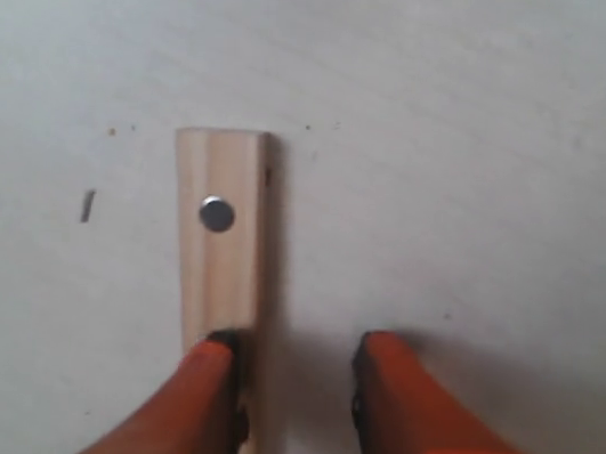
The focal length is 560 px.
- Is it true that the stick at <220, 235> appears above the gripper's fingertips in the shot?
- Yes.
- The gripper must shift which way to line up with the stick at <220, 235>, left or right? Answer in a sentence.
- Relative to the gripper, the stick at <220, 235> is on the left.
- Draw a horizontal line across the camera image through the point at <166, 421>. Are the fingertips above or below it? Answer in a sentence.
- In the camera image, the fingertips are above the point at <166, 421>.
